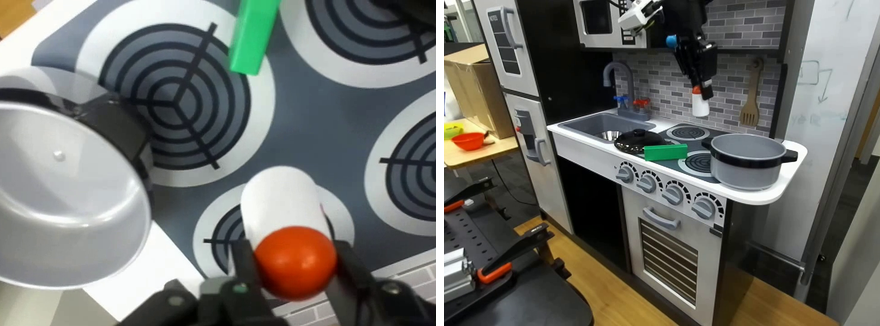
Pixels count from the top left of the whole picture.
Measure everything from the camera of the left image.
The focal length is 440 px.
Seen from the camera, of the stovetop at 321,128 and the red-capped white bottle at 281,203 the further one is the stovetop.
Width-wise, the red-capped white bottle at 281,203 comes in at 3.0 cm.
